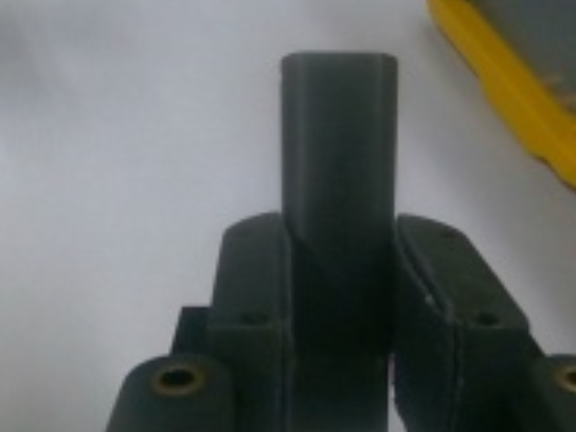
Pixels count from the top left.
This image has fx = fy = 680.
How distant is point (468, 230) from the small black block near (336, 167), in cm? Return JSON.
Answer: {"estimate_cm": 25.1}
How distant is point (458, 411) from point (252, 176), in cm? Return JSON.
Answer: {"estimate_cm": 27.7}
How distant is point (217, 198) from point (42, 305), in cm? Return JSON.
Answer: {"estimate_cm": 9.6}
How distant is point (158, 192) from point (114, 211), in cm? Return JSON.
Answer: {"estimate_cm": 2.3}
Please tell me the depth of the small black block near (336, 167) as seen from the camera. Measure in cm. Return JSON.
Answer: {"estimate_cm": 9.4}
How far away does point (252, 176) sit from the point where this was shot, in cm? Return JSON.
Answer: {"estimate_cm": 34.6}
